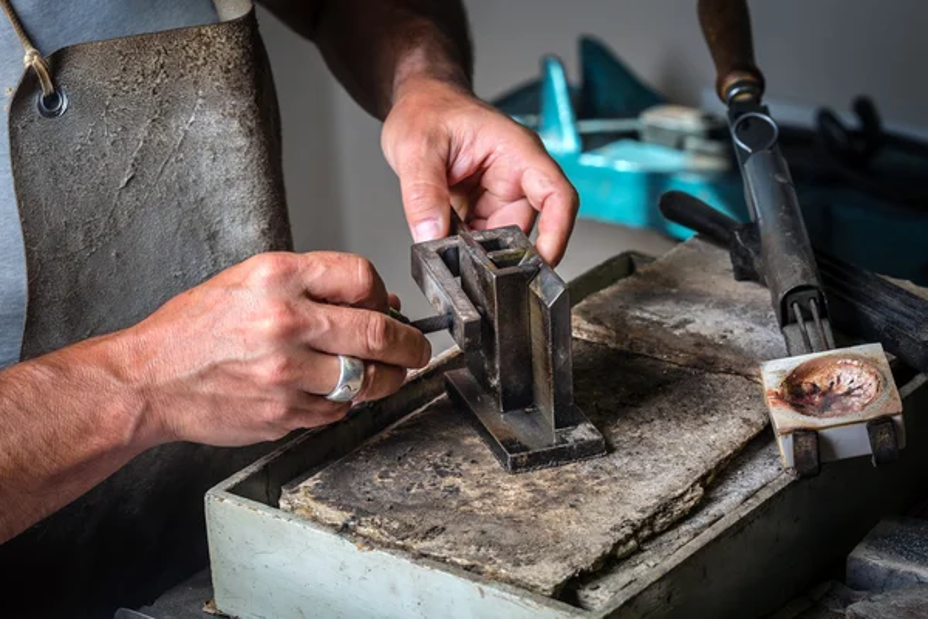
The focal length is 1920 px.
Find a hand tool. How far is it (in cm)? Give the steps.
Location: (506, 345)
Edge pixels: (457, 222), (556, 463)
Size in pixels = √((556 − 457)² + (463 − 222)²) = 261 px
Physical size ≈ 10.5 cm
Depth = focal length × physical size ÷ size in pixels = 1920 × 10.5 ÷ 261 = 77.2 cm
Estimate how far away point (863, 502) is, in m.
0.80
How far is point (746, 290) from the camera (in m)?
0.93
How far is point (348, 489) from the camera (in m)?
0.76
